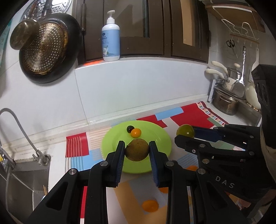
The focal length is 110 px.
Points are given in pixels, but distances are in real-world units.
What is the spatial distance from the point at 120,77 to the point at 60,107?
23.1cm

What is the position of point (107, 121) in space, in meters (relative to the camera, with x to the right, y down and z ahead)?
(-0.109, 0.017, 0.386)

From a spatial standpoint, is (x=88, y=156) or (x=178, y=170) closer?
(x=178, y=170)

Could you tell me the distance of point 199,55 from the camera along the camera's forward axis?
0.483 meters

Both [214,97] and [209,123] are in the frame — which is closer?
[209,123]

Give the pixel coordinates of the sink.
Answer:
(22,180)

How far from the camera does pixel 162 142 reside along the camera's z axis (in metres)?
0.325

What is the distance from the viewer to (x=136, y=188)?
0.706 ft

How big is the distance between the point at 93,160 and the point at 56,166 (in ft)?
0.468

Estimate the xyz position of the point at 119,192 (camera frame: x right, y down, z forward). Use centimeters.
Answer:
(-4.2, 18.2, 20.7)

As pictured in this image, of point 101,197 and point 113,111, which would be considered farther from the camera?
point 113,111

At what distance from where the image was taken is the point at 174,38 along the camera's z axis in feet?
1.245

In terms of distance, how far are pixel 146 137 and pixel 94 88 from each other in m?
0.241

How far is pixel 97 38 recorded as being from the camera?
0.924 feet

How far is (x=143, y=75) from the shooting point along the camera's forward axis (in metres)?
0.362

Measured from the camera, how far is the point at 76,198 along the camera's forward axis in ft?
0.152

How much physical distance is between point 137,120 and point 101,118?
0.455ft

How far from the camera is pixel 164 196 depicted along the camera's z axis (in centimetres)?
19.3
